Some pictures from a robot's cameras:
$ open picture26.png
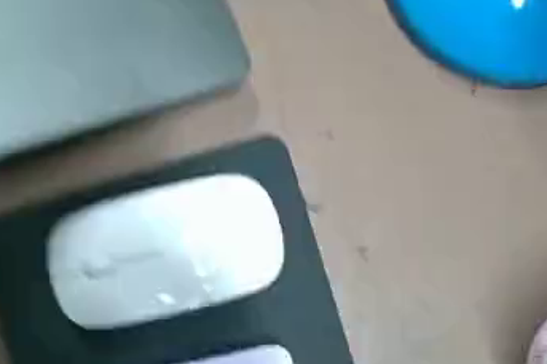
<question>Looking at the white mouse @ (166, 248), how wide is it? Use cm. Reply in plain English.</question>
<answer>I'd estimate 5.9cm.</answer>
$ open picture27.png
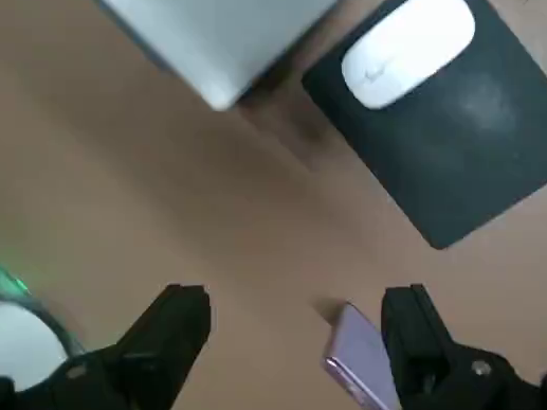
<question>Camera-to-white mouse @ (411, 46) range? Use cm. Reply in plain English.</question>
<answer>Roughly 32.4cm from the viewpoint.</answer>
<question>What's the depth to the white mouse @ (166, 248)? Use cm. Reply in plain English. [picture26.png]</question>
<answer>I'd estimate 28.5cm.</answer>
